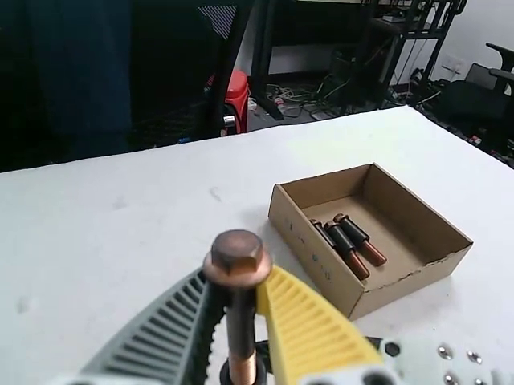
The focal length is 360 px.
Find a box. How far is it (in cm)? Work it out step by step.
Location: (313, 241)
Edges: (289, 182), (421, 287)
Apparent span = sqrt((421 - 289)**2 + (287 - 182)**2) = 169 px
Actual span ~ 17.3 cm
Depth = focal length * actual span / apparent span = 360 * 17.3 / 169 = 36.9 cm
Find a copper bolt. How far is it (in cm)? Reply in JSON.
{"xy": [238, 305], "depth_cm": 11.7}
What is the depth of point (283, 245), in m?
0.399
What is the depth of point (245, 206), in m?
0.446
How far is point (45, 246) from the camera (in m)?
0.367
